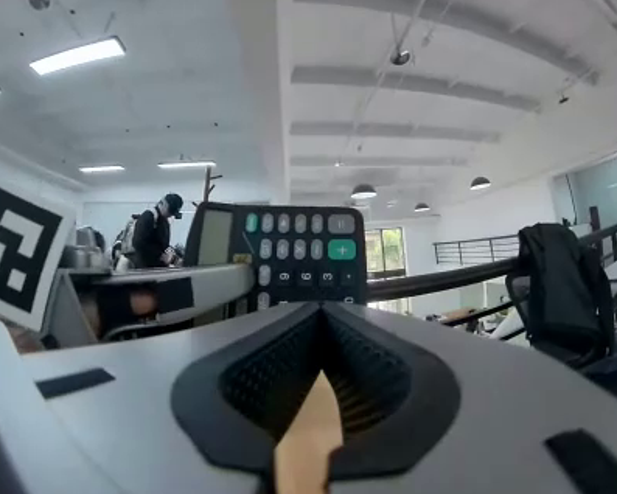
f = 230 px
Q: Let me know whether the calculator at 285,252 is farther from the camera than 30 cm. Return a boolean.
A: false
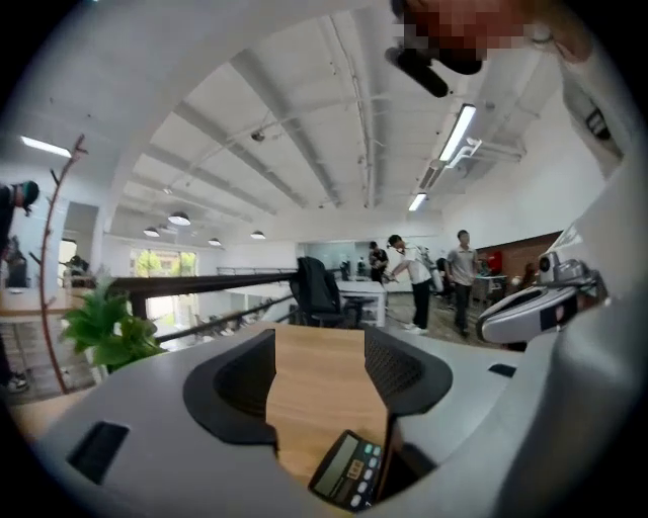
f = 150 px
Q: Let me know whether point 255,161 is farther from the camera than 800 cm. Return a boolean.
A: false
